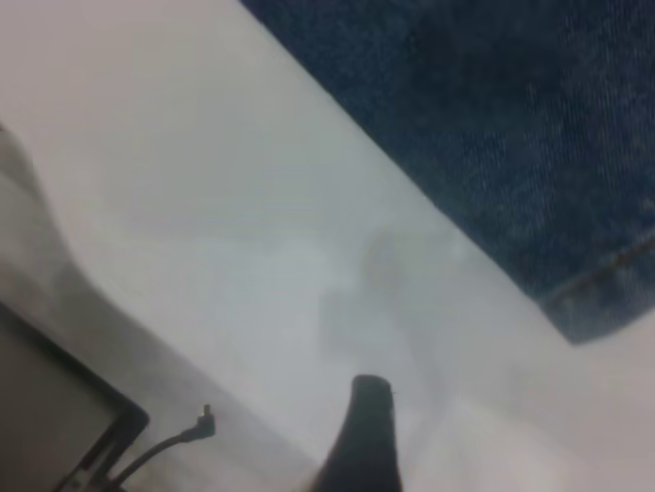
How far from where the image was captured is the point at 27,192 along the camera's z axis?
19.9 cm

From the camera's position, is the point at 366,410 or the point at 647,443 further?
the point at 647,443

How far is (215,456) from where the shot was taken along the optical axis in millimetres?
222

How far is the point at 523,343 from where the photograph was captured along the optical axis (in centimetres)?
18.5

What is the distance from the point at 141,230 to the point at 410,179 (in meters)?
0.09

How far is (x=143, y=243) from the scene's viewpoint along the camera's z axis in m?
0.20

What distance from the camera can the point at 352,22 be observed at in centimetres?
16.4

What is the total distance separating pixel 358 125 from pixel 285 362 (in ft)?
0.26

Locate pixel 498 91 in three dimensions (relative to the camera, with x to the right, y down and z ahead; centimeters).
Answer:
(4.6, -4.2, 16.3)

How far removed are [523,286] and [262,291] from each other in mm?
78

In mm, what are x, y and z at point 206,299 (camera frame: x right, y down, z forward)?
(-37, 16, 200)

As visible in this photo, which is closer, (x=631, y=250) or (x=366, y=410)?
(x=366, y=410)

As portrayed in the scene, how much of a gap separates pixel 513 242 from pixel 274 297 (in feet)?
0.24

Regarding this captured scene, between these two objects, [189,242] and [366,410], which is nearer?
[366,410]

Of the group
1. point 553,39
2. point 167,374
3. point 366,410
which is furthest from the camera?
point 167,374

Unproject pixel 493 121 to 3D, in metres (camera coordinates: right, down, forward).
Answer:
(0.045, -0.034, 0.165)

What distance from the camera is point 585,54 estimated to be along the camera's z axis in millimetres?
156

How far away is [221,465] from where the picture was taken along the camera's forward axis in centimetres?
22.3

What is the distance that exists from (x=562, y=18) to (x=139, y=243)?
0.14 meters

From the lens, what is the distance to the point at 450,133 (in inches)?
6.63

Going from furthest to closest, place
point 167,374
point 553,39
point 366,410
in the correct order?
1. point 167,374
2. point 553,39
3. point 366,410

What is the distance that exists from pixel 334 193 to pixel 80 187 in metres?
0.08

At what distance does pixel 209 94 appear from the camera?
0.18 metres
